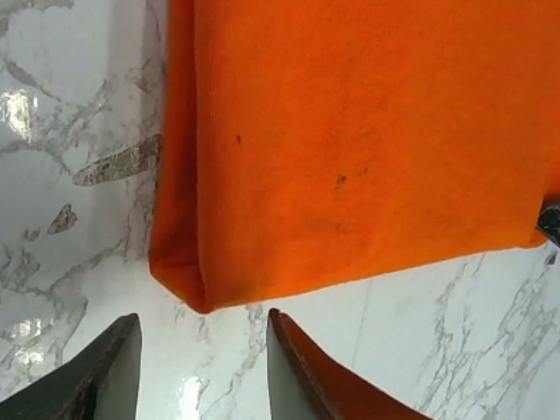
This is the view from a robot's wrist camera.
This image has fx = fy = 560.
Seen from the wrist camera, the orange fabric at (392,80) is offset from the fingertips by 5.8 cm to the right.
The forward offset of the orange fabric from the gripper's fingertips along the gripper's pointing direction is 6.6 cm.
